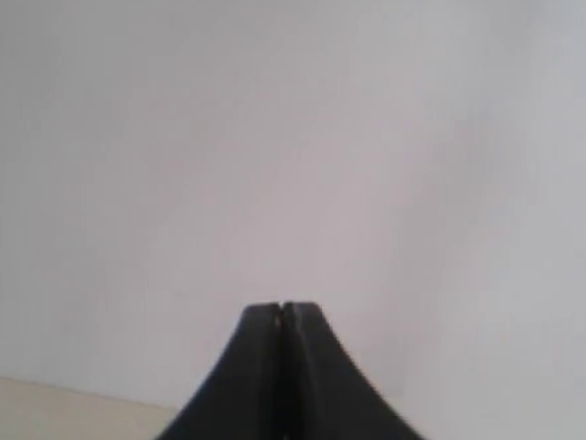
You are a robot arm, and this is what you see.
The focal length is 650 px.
**Question:** Give me the depth of the spot at column 125, row 224.
**Answer:** 0.661 meters.

**Question:** What's the length of the vector from the spot at column 534, row 182 to the spot at column 125, row 224?
**Answer:** Around 0.473 meters, point to point.

**Question:** Calculate the distance from the spot at column 556, row 178 to the spot at column 284, row 314.
**Answer:** About 0.753 meters.

**Question:** Need depth of the spot at column 378, row 376 from the camera.
**Answer:** Somewhere near 0.800 meters.

**Question:** Tell me the distance from the viewpoint to the spot at column 534, row 182.
**Answer:** About 0.785 meters from the camera.

**Question:** how far away is the spot at column 92, row 28 from the camera in this shot
**Answer:** About 0.599 meters.

**Question:** Give me the depth of the spot at column 556, row 178.
**Answer:** It's about 0.791 meters away.

**Question:** The spot at column 284, row 314 and the spot at column 529, row 426: which is further from the camera?
**Answer:** The spot at column 529, row 426 is further.

